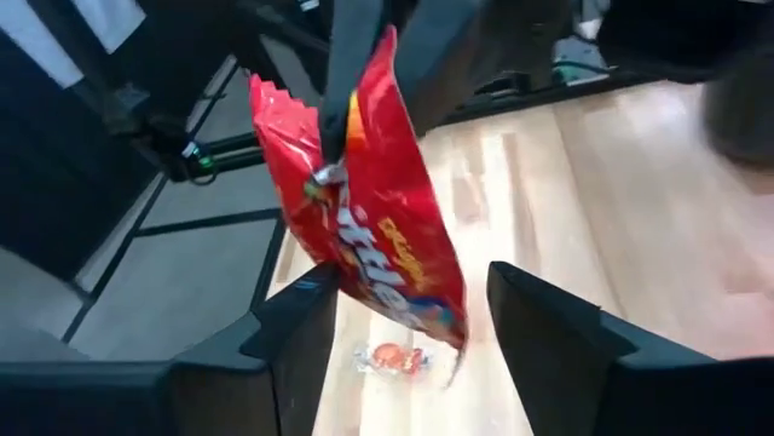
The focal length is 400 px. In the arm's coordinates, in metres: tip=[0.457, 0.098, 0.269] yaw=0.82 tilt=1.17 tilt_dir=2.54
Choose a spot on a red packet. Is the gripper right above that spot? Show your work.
Red packet: at (364, 213)
Going straight down, the gripper lands at: (423, 282)
Error right in the picture: about -0.004 m
Error up in the picture: about -0.005 m, after correcting for the viewing angle (in raw pixels, the point is above the landing spot)
Picture right, in the arm's axes = (cos(yaw), sin(yaw)) = (cos(0.82), sin(0.82)) = (0.682, 0.731)
Picture up, in the arm's axes = (-sin(yaw), cos(yaw)) = (-0.731, 0.682)
Move = error right * picture right + error up * picture up = -0.004 * (0.682, 0.731) + (-0.005) * (-0.731, 0.682) = (0.001, -0.006) m
Goal = tip + move = (0.457, 0.098) + (0.001, -0.006) = (0.458, 0.092) m
Distance to move = sqrt(0.001^2 + (-0.006)^2) = 0.006 m
Lined up (within 0.02 m)? 0.006 < 0.02, so yes
